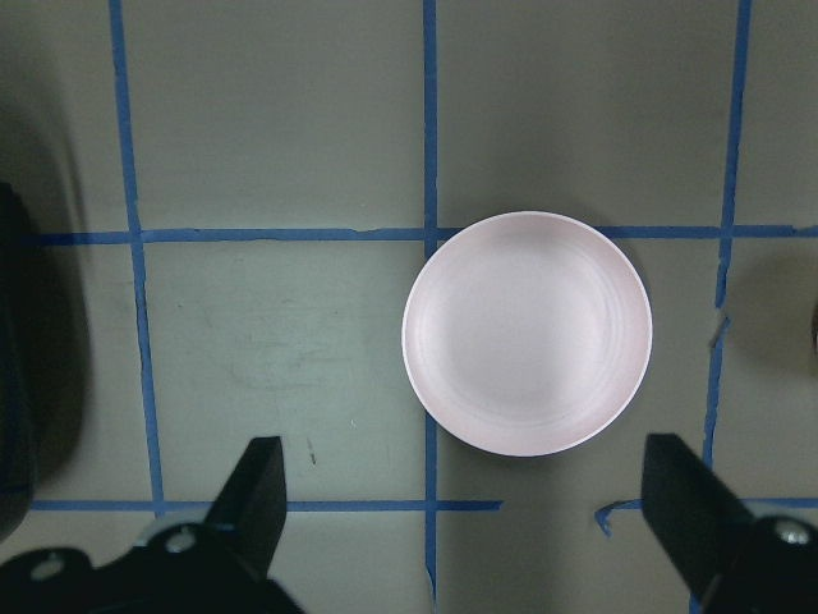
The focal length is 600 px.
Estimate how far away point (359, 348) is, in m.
0.501
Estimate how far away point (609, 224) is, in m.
0.483
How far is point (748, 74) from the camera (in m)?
0.462
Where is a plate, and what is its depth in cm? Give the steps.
Pixel: (527, 338)
Endpoints: (438, 422), (614, 246)
Apparent span = √((614 - 438)² + (422 - 246)²) = 249 px
True span ≈ 19.6 cm
Distance from the camera = focal length × true span / apparent span = 600 × 19.6 / 249 = 47.2 cm
